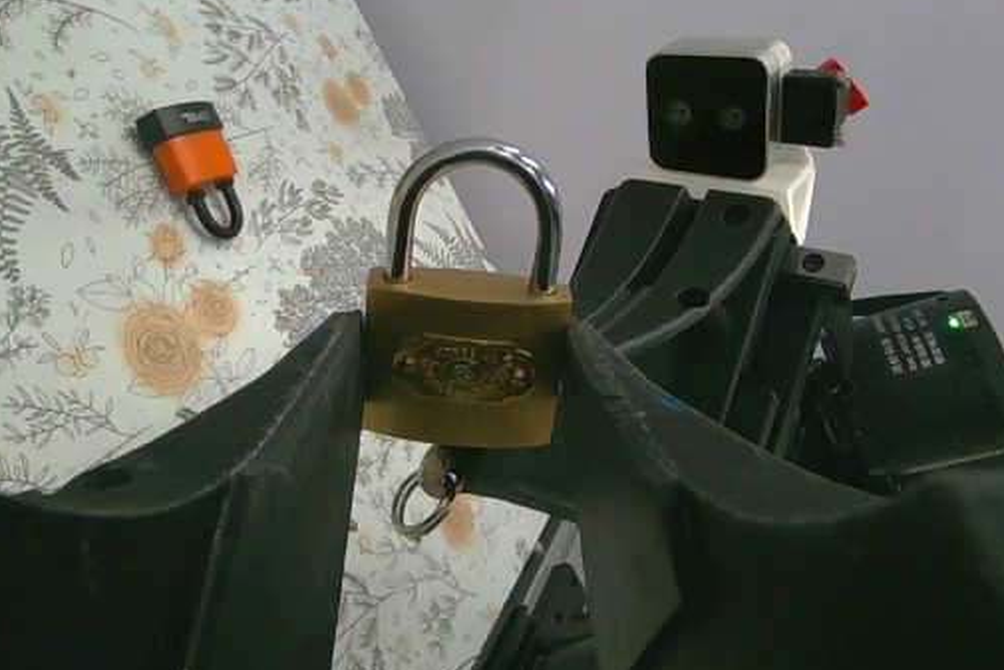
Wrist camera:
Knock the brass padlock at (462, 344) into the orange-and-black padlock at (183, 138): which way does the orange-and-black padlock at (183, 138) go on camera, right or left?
Left
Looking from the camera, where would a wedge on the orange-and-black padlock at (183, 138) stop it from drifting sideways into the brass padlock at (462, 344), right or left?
Right
